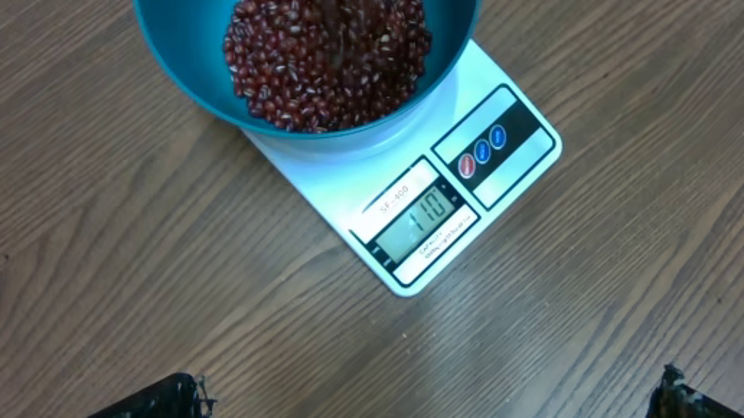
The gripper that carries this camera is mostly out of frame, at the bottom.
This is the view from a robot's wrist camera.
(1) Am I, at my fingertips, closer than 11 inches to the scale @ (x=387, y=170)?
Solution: yes
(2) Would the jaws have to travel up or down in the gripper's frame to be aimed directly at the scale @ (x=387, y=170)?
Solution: down
